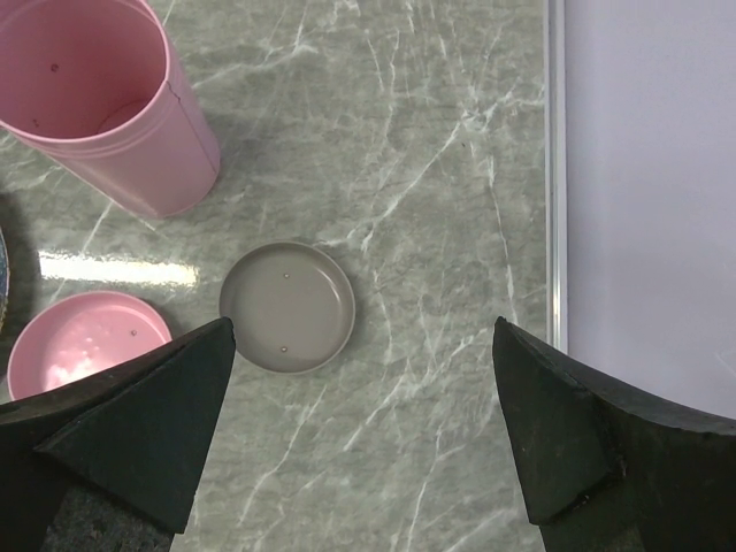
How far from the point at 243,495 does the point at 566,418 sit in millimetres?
356

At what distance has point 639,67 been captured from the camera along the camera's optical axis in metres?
0.40

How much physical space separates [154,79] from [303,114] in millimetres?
127

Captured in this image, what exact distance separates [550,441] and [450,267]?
33.3 centimetres

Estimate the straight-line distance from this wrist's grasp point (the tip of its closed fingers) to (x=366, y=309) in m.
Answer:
0.26

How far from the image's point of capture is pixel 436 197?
1.422 ft

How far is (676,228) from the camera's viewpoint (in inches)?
14.02

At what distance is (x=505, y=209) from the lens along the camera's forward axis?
443 millimetres

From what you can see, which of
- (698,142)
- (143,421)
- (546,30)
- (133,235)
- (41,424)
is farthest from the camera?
(546,30)

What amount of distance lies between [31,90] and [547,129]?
43.7cm

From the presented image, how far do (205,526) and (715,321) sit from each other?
0.42 meters

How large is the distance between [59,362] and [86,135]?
18.4 cm

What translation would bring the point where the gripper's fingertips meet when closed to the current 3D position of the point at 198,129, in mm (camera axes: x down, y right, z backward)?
(-121, -122, -172)

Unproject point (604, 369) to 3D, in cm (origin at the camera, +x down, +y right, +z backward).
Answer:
(9.0, 21.3, -41.9)

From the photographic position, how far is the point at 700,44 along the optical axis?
0.34m

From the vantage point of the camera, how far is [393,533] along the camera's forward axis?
0.39 meters

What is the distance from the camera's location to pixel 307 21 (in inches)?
17.10

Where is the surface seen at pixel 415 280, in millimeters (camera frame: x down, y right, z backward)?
(6, 36, -420)

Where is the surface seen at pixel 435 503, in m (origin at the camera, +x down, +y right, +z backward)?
(0.203, 0.052, -0.398)

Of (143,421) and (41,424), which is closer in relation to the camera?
(41,424)

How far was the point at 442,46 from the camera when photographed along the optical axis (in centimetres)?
45.4

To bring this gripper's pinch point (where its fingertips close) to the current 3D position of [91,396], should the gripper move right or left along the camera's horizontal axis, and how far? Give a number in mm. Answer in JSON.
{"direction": "left", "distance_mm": 48}

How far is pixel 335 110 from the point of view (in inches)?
16.83

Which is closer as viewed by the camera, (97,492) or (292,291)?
(97,492)

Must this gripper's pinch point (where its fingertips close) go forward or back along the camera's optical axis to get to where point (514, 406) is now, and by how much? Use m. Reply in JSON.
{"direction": "back", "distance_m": 0.025}

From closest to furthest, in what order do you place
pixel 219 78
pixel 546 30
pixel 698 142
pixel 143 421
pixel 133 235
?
pixel 143 421, pixel 698 142, pixel 133 235, pixel 219 78, pixel 546 30

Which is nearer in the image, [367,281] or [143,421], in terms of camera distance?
[143,421]
